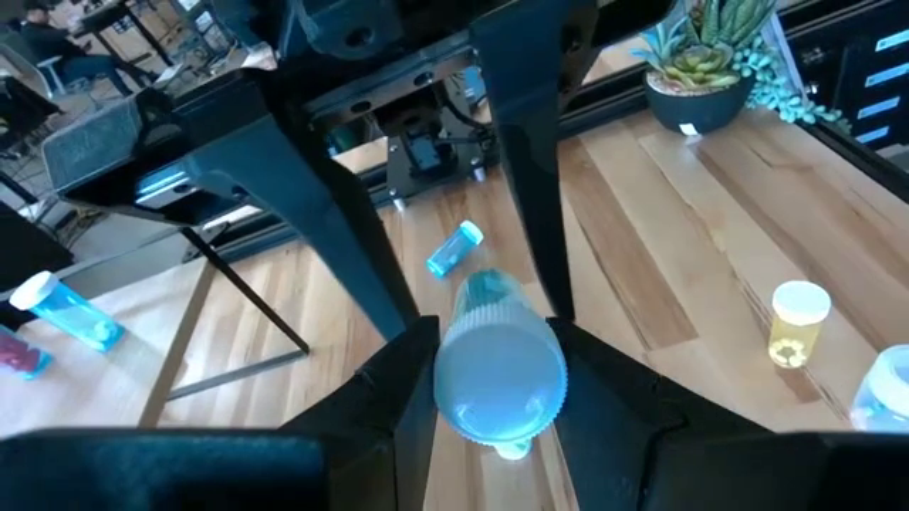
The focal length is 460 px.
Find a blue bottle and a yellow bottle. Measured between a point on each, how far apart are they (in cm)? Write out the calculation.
Blue bottle: at (449, 254), depth ≈ 46.3 cm
Yellow bottle: at (803, 304), depth ≈ 26.0 cm
Difference across the image ≈ 20.7 cm
Depth difference = 46.3 - 26.0 = 20.3 cm
Distance = √(difference across the image² + depth difference²) = √(20.7² + 20.3²) = 29.0 cm
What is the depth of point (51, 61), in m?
4.546
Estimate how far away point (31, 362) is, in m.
0.331
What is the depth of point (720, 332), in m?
0.327
